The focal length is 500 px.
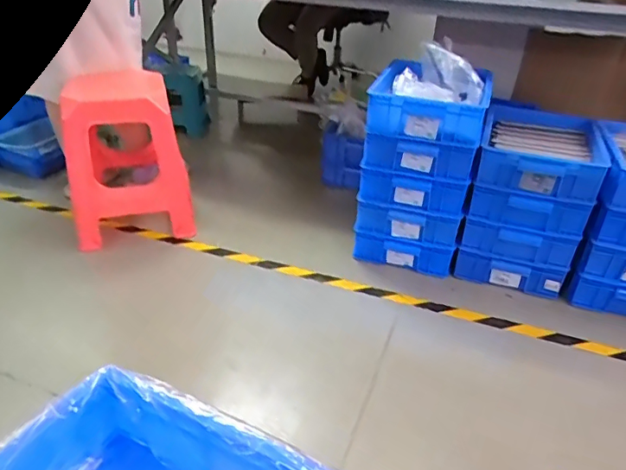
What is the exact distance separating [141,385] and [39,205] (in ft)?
4.438

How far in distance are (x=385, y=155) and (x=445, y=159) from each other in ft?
0.492

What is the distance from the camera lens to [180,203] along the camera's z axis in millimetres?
1490

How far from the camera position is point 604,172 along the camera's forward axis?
1.193 meters

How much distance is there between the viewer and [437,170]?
1269mm

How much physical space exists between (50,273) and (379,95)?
1195 mm

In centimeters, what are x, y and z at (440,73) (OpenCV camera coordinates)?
(31.9, -40.5, 125.3)

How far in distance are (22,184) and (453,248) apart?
4.787 feet

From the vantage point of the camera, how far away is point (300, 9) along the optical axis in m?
2.109

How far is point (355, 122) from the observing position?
170.7 cm

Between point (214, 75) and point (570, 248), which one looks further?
point (214, 75)

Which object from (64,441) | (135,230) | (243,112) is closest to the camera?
(64,441)

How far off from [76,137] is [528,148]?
48.16 inches

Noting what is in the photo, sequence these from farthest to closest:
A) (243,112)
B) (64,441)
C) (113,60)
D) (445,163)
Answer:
(243,112), (113,60), (445,163), (64,441)

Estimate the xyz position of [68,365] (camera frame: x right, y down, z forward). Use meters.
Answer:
(-0.808, 0.430, 1.657)

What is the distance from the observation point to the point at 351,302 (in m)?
1.389

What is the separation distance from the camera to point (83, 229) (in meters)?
1.481

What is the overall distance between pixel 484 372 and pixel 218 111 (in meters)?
1.729

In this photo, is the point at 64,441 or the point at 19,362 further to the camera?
the point at 19,362

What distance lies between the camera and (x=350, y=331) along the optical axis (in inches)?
56.02

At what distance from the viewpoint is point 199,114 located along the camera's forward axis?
7.282 ft

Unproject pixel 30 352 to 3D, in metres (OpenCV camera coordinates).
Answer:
(-0.937, 0.392, 1.663)

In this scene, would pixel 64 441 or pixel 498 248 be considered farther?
pixel 498 248
